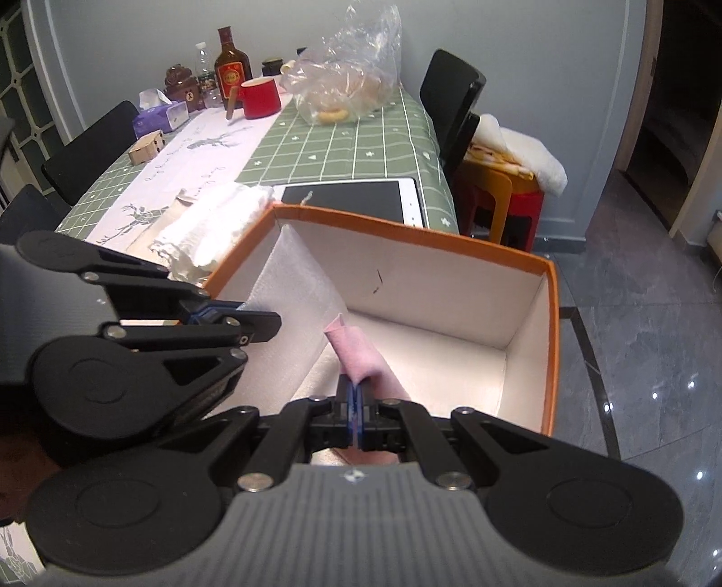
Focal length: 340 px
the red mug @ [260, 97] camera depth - 660 millimetres
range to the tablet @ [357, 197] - 434 millimetres
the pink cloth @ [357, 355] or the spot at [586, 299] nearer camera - The pink cloth @ [357, 355]
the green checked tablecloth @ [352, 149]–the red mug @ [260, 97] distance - 331 millimetres
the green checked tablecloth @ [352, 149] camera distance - 538 millimetres
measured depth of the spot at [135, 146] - 632 millimetres
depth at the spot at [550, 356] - 159 millimetres
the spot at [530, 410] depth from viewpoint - 166 millimetres
